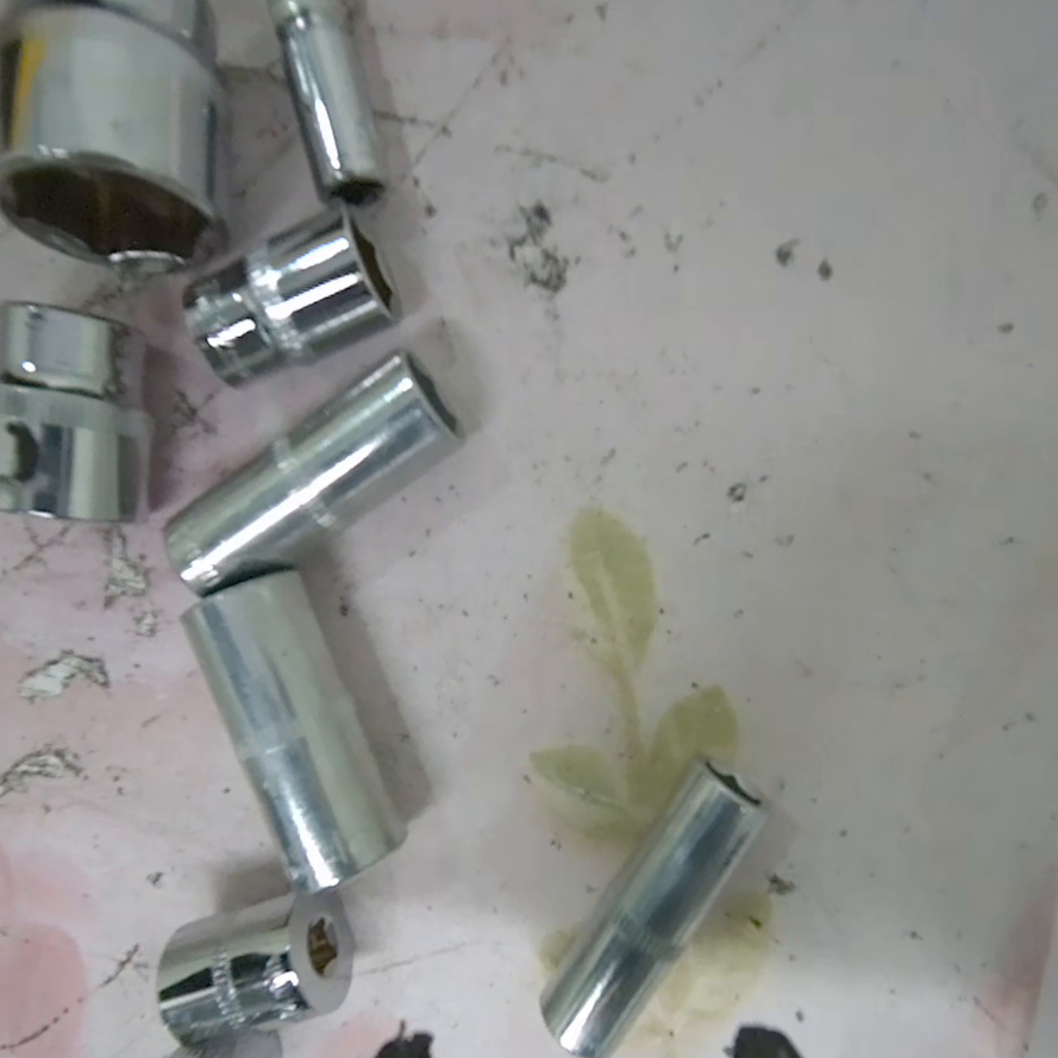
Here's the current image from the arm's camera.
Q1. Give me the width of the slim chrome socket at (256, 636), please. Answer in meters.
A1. Probably around 0.019 meters.

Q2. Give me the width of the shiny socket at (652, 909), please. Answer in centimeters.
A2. roughly 1.5 centimeters

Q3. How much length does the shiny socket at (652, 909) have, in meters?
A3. 0.052 meters or so.

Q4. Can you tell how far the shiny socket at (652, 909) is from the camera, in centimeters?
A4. It's roughly 12.9 centimeters from the lens.

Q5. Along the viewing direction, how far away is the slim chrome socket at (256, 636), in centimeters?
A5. 12.4 centimeters, roughly.

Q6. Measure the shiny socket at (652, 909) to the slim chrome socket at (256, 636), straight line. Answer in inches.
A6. They're about 2.9 inches apart.

